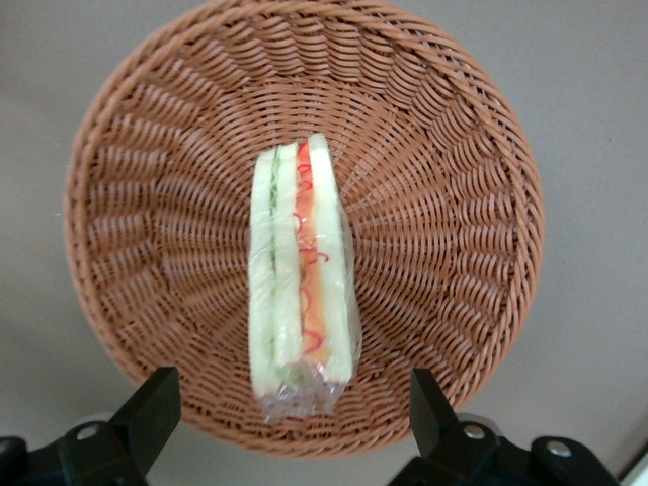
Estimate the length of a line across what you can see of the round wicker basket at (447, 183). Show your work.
Real span ≈ 28.9 cm
Edges: (66, 228), (543, 228)
Span in pixels = 543 − 66 = 477 px
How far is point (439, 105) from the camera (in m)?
0.234
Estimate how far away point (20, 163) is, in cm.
29.3
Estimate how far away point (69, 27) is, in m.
0.270
